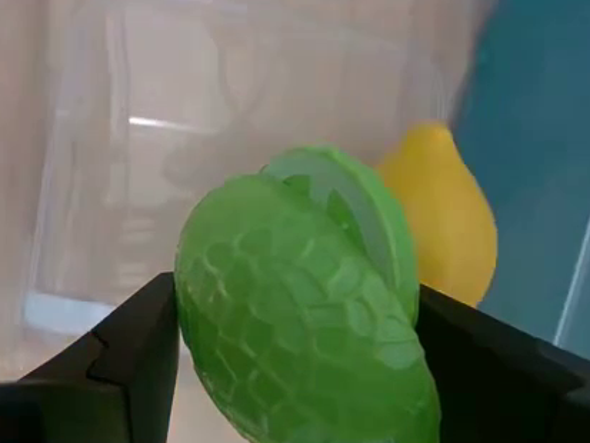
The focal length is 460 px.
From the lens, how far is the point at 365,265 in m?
0.09

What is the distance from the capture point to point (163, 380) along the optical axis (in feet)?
0.28

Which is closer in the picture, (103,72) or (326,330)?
(326,330)

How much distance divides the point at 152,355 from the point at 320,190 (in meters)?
0.04

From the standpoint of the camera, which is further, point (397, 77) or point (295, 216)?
point (397, 77)

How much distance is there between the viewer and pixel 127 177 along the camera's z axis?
0.14 meters

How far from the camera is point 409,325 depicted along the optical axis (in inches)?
3.35

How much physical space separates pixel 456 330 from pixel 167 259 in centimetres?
9.4

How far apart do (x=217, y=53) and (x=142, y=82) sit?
2.6cm

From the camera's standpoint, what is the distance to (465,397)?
0.09 metres

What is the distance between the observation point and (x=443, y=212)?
0.397 ft

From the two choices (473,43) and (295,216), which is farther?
(473,43)

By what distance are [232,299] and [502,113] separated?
0.383 ft

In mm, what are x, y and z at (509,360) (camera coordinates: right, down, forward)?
(32, 21, 75)

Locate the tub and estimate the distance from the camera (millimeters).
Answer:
(219,116), 147 millimeters

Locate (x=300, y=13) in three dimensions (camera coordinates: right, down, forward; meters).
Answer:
(0.002, -0.066, 0.147)

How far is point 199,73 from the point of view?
145 mm

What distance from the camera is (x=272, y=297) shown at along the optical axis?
0.08 metres

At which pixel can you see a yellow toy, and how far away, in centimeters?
(443, 223), 12.1 centimeters
